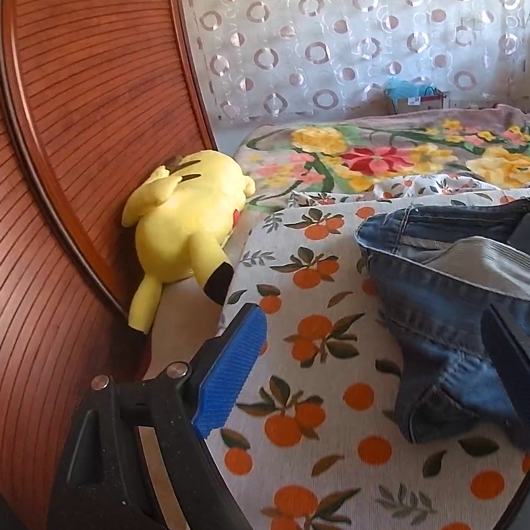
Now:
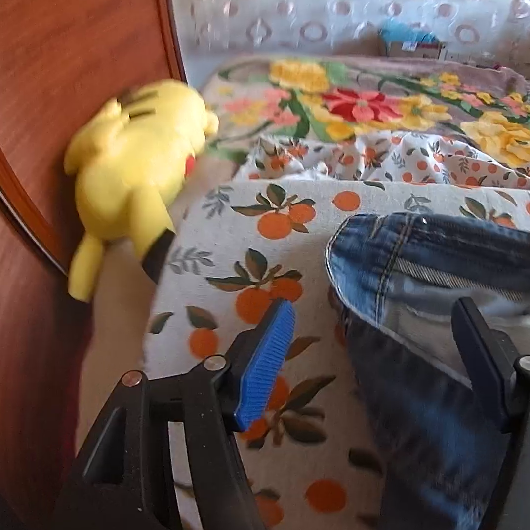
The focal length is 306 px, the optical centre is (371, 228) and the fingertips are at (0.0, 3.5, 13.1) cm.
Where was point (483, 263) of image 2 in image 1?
[462, 230]
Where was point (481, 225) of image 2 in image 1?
[458, 208]
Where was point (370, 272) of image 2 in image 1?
[384, 246]
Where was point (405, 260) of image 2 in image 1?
[407, 236]
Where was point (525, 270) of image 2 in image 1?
[492, 228]
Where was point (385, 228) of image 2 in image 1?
[391, 218]
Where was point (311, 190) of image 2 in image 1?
[340, 209]
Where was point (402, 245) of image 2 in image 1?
[403, 227]
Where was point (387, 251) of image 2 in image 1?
[394, 231]
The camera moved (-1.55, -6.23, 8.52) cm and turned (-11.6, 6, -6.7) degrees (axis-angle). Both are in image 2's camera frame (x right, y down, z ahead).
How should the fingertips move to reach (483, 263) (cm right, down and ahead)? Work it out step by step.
Match in image 1: (462, 230)
Lens distortion: small
Without the rotation = (462, 230) rotated by (11.6, -6, 6.7) degrees = (432, 177)
Shift in y = 177 − 263 = -86 px
Pixels from centre = 177 − 228 = -51 px
Depth = (focal length × move down − pixels from centre × move ahead) ÷ shift = (306 × (-6.23) − (-51) × 8.52) ÷ (-86) = (-1906.38 − (-434.52)) ÷ (-86) = -1471.86 ÷ (-86) = 17.1 cm
Right of the camera ≈ 6.7 cm
Down from the camera ≈ 2.1 cm
Offset = (right, down, depth) − fingertips = (6.7, 2.1, 17.1) − (0.0, 3.5, 13.1) = (6.7, -1.4, 4.0) cm
Between the fingers? no
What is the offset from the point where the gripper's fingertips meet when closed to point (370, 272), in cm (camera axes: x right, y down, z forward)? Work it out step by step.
Match in image 1: (384, 246)
Lens distortion: small
Without the rotation = (384, 246) rotated by (11.6, -6, 6.7) degrees = (353, 183)
Shift in y = 183 − 272 = -89 px
Pixels from centre = 183 − 228 = -45 px
Depth = (focal length × move down − pixels from centre × move ahead) ÷ shift = (306 × (-6.23) − (-45) × 8.52) ÷ (-89) = (-1906.38 − (-383.4)) ÷ (-89) = -1522.98 ÷ (-89) = 17.1 cm
Right of the camera = (x − centre x) × depth ÷ focal length = (370 − 371) × 17.1 ÷ 306 = -0.1 cm
Down from the camera = (y − centre y) × depth ÷ focal length = (272 − 228) × 17.1 ÷ 306 = 2.5 cm
Offset = (right, down, depth) − fingertips = (-0.1, 2.5, 17.1) − (0.0, 3.5, 13.1) = (-0.1, -1.0, 4.0) cm
Between the fingers? no
